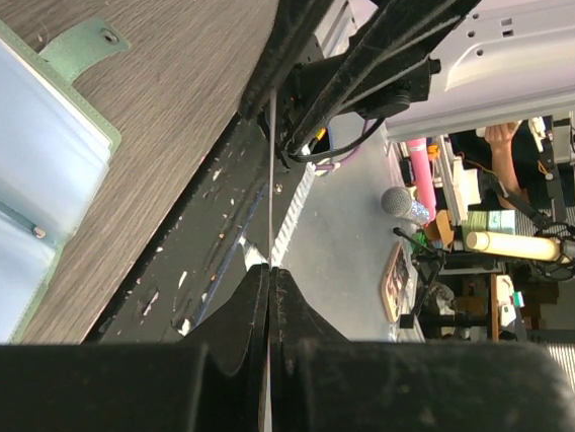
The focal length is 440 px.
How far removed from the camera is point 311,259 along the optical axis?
48.8 cm

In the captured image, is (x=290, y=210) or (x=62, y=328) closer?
(x=62, y=328)

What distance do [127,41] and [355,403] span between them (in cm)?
30.3

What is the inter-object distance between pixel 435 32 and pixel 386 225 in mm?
621

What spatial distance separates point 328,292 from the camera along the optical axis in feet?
1.71

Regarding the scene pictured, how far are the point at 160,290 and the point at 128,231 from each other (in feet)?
0.15

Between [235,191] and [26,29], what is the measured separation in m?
0.19

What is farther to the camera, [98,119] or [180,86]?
[180,86]

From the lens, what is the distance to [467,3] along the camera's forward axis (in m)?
0.16

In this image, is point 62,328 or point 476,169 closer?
point 62,328

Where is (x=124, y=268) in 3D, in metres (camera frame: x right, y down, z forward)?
(-0.099, 0.032, 0.262)

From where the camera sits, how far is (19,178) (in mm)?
204

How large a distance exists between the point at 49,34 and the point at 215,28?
0.17 meters

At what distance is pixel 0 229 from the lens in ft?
0.64

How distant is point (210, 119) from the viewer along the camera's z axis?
1.164ft

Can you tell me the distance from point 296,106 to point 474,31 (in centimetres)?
18.2

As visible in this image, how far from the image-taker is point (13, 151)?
0.665 feet

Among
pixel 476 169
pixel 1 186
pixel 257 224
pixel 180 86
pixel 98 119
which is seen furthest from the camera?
pixel 476 169

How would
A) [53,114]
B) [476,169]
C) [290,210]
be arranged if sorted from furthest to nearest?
1. [476,169]
2. [290,210]
3. [53,114]

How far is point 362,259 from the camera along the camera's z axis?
2.119ft

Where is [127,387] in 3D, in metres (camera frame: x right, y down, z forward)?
(-0.012, 0.013, 0.031)

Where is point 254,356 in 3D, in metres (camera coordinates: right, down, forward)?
(-0.005, 0.023, 0.071)

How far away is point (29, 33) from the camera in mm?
223
